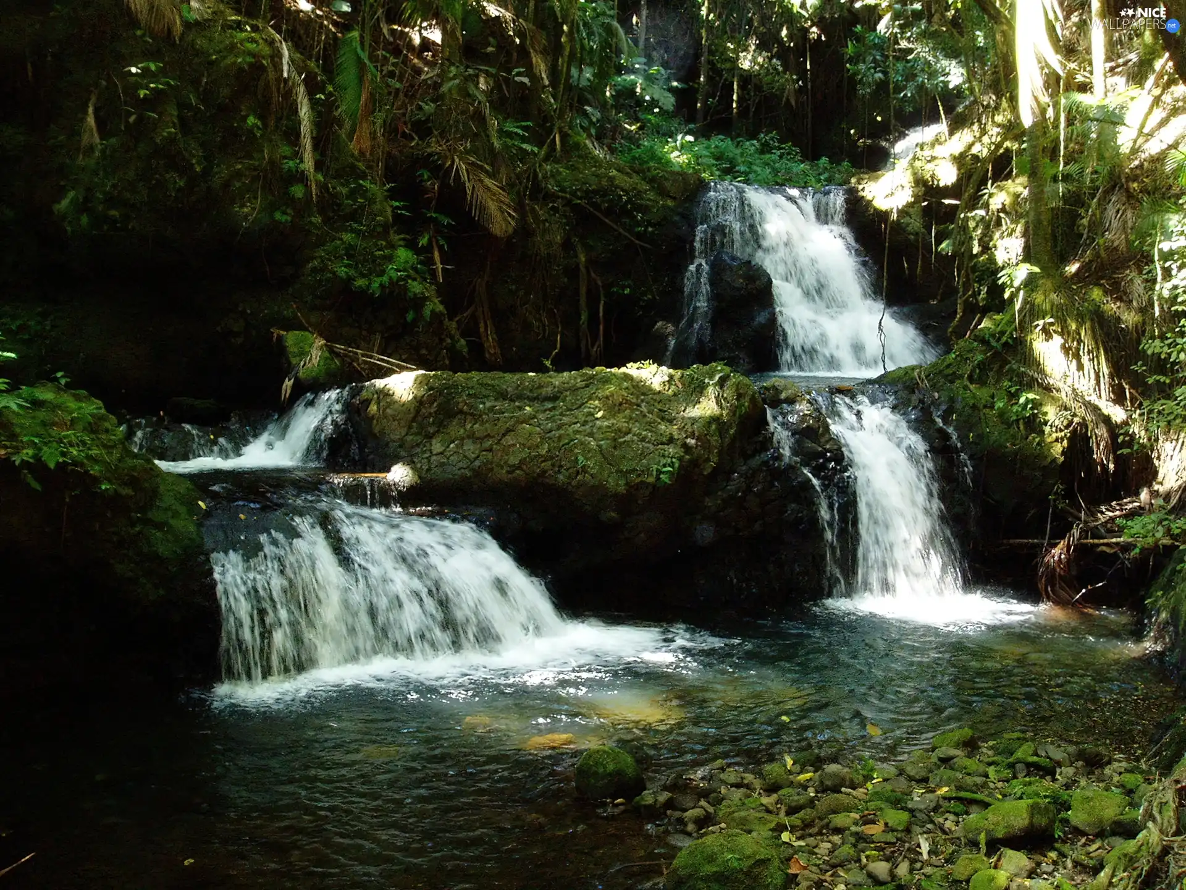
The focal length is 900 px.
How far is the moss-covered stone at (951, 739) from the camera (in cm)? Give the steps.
Edge pixels: (931, 743), (974, 736)
Real size ~ 23.9 cm
Size in pixels = sqrt((974 - 931)**2 + (743 - 736)**2) = 44 px
Depth = focal length * real size / size in pixels = 900 * 23.9 / 44 = 488.9 cm
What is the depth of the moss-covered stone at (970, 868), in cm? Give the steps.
Edge pixels: (951, 877), (985, 856)
Real size ~ 15.7 cm
Size in pixels = sqrt((985 - 951)**2 + (877 - 856)**2) = 40 px
Depth = focal length * real size / size in pixels = 900 * 15.7 / 40 = 353.2 cm
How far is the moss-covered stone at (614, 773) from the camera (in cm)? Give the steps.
Edge pixels: (575, 776), (643, 776)
Real size ~ 33.3 cm
Size in pixels = 643 - 575 = 68 px
Depth = focal length * real size / size in pixels = 900 * 33.3 / 68 = 440.7 cm
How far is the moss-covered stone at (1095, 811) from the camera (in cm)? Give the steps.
Edge pixels: (1069, 811), (1125, 811)
Real size ~ 23.6 cm
Size in pixels = 1125 - 1069 = 56 px
Depth = focal length * real size / size in pixels = 900 * 23.6 / 56 = 379.3 cm
